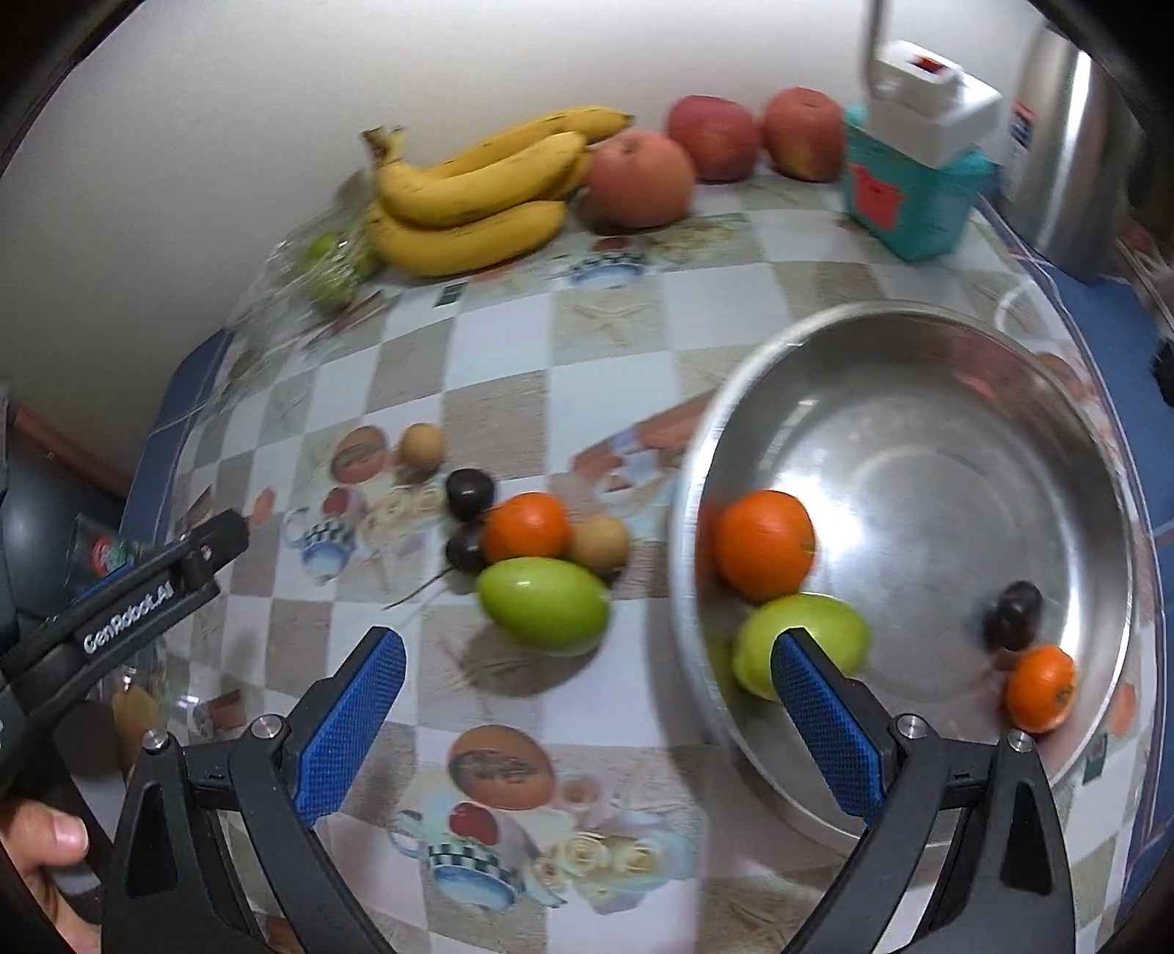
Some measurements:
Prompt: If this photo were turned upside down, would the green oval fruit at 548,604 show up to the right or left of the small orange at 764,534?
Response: right

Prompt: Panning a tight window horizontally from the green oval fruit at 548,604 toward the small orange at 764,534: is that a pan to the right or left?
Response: right

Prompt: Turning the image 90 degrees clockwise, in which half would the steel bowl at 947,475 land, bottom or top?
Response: bottom

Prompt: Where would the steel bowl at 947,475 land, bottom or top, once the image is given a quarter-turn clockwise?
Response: bottom

